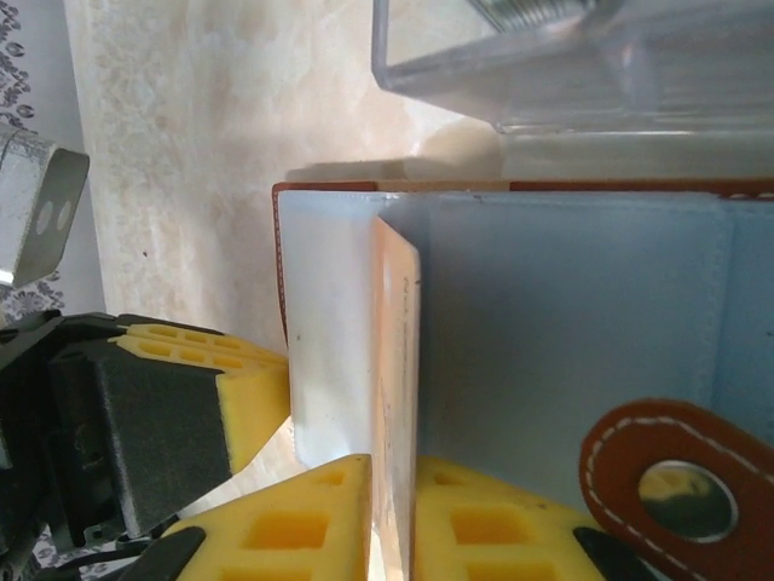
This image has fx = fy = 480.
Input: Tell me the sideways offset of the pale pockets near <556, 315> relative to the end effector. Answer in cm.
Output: Right 2.9 cm.
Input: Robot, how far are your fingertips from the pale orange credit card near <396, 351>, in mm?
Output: 31 mm.
